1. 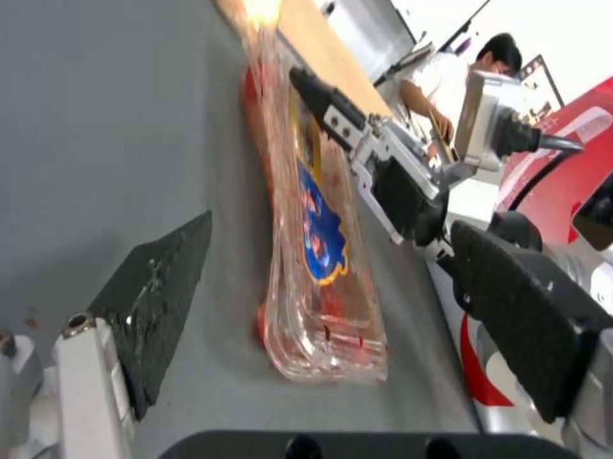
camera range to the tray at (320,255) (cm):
18.8
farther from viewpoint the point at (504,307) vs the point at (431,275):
point at (431,275)
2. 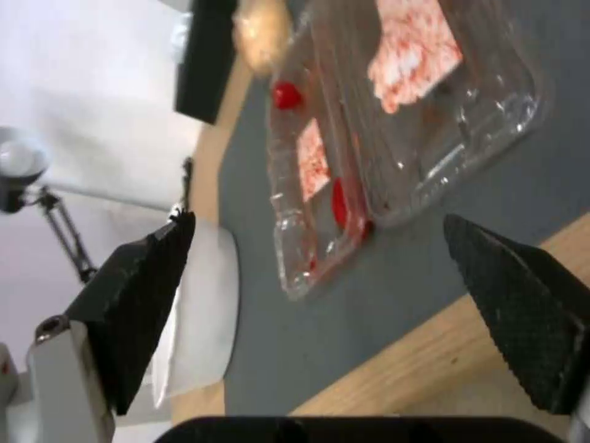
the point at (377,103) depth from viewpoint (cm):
23.5
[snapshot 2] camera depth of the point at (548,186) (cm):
14.0
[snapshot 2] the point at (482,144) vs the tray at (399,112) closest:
point at (482,144)
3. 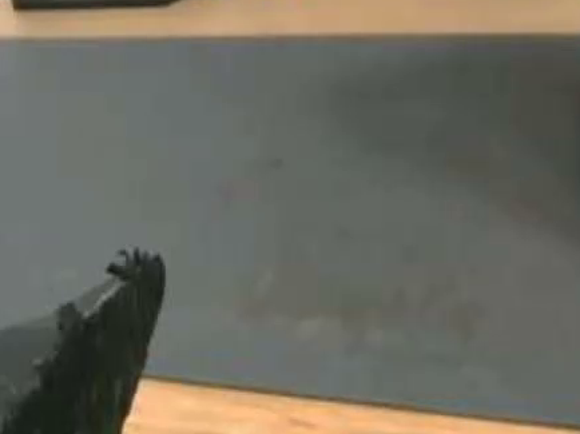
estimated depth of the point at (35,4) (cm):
82.9
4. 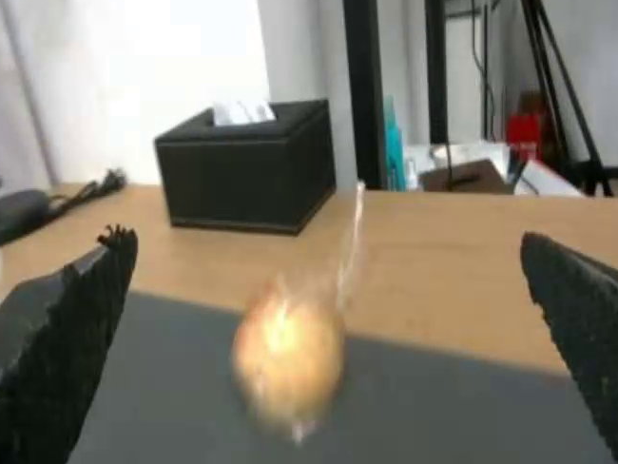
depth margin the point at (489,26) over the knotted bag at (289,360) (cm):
126.8
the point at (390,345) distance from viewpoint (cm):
36.3
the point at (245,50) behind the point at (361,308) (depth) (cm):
22.8
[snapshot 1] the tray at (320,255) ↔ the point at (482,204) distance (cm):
10.7
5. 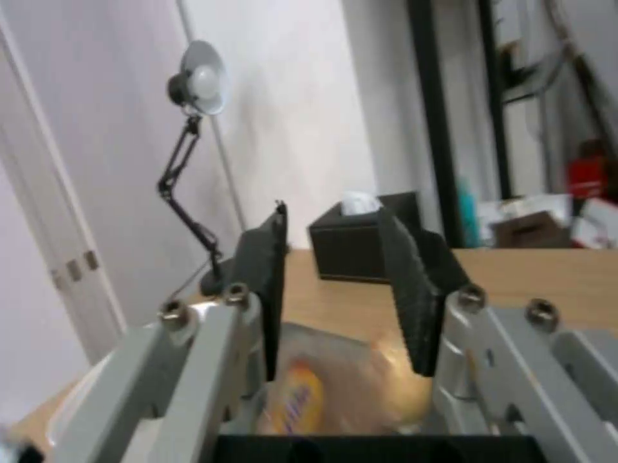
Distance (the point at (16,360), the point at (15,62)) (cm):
57.0
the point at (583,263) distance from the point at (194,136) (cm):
78.8
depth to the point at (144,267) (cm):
102.6
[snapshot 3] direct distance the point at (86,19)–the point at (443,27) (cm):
39.7
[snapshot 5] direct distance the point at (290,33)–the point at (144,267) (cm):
73.2
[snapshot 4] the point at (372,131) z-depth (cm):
74.1
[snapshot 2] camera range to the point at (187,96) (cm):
64.9
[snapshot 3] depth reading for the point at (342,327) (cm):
23.6
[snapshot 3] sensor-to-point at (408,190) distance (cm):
31.9
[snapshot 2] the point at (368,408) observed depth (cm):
22.1
